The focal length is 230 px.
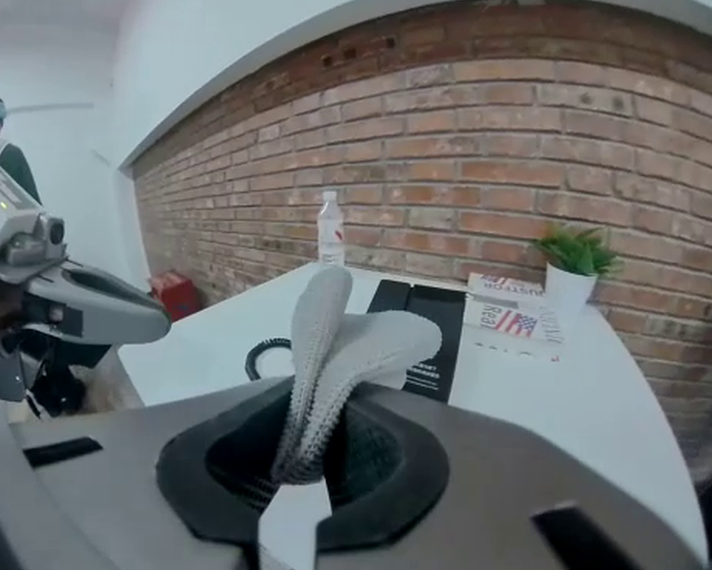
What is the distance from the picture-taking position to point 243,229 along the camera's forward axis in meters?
0.91

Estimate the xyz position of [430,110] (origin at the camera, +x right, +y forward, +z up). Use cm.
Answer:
(19.5, 47.5, 40.9)

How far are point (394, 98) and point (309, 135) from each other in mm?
283

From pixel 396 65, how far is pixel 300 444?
73.1cm

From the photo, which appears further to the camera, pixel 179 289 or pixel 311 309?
pixel 179 289

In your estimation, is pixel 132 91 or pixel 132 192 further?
pixel 132 192

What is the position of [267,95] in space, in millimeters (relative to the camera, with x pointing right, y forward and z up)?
(-288, 632, 678)

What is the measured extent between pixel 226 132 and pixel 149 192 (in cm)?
130.6

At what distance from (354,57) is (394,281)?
63.4 cm

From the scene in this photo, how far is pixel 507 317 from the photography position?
37.6 centimetres

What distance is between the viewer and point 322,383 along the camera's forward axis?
86mm

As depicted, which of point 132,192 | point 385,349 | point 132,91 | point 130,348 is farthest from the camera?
point 132,192

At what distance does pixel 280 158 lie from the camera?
70.6cm

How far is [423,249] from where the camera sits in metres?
0.61

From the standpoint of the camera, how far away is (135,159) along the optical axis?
132.3 centimetres

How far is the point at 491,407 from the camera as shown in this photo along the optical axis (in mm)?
257

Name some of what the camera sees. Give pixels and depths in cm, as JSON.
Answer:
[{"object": "telephone", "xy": [440, 366], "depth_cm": 24.4}, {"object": "cloth", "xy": [339, 346], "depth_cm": 10.3}]

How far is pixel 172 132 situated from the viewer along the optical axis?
3.175ft
